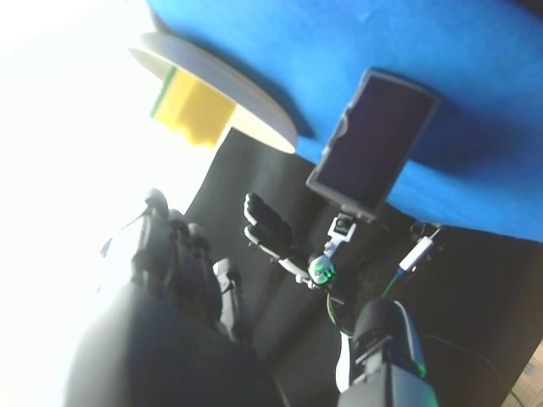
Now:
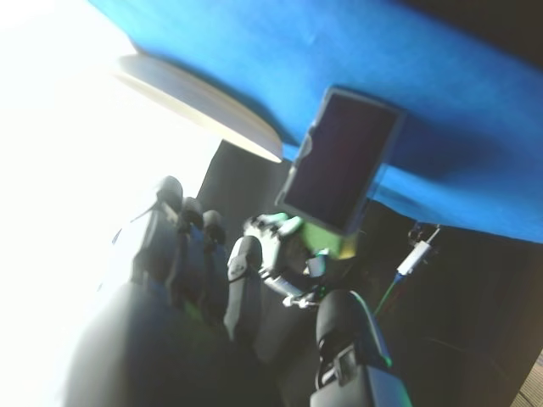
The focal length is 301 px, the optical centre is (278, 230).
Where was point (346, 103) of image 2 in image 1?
[384, 85]
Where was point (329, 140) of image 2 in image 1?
[365, 122]
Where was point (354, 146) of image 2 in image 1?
[389, 129]
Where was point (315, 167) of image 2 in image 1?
[349, 147]
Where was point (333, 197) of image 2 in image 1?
[366, 177]
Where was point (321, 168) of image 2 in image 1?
[356, 149]
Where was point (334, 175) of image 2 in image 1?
[368, 156]
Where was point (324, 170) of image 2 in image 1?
[358, 150]
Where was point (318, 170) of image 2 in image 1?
[352, 151]
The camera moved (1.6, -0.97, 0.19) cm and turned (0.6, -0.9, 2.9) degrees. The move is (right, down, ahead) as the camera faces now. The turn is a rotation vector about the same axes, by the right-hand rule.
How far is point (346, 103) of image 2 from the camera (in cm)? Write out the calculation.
In image 1: (384, 85)
Lens distortion: too large to triangulate
Depth ≈ 12.5 cm
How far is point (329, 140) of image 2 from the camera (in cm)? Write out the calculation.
In image 1: (365, 122)
Lens distortion: small
Without the rotation = (365, 122) rotated by (-0.6, 0.9, -2.9) degrees = (364, 121)
Parallax in x = 364 − 329 = 35 px
Pixels from centre = 364 − 278 = 86 px
Depth = (focal length × move right − pixels from centre × move ahead) ÷ parallax = (301 × 1.6 − 86 × 0.19) ÷ 35 = (481.6 − 16.34) ÷ 35 = 465.26 ÷ 35 = 13.3 cm
